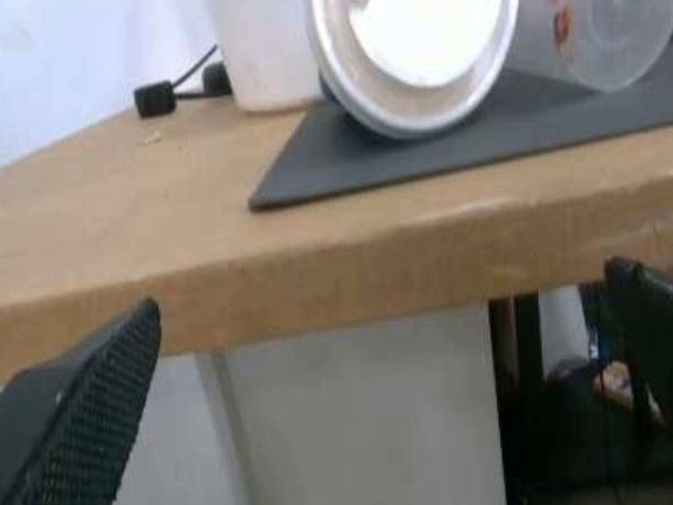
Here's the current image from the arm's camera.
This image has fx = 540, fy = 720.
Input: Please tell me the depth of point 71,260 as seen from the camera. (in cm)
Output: 21 cm
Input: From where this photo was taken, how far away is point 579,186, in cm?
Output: 15 cm
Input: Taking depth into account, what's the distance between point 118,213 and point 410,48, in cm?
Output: 15 cm
